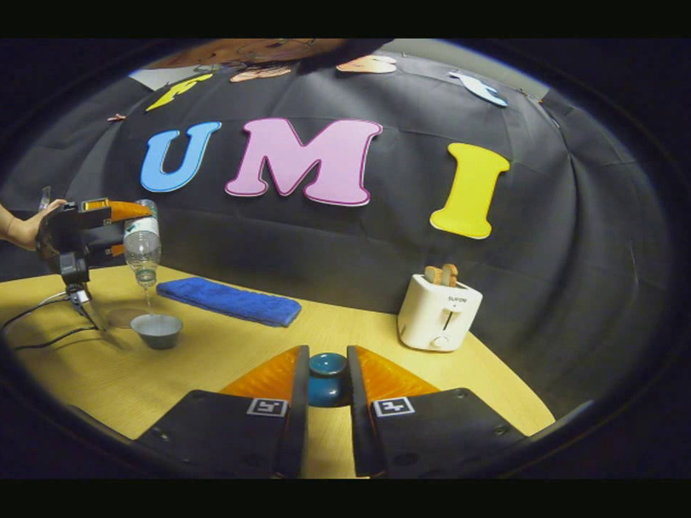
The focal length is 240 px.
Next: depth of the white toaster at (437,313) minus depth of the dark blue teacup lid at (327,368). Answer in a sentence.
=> The additional distance from the camera to the white toaster at (437,313), beyond the dark blue teacup lid at (327,368), is 9.4 in.
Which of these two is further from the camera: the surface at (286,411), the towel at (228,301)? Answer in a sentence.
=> Of the surface at (286,411) and the towel at (228,301), the camera is farther from the towel at (228,301).
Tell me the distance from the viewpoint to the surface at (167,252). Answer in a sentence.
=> Relative to the camera, the surface at (167,252) sits at a depth of 24.6 in.
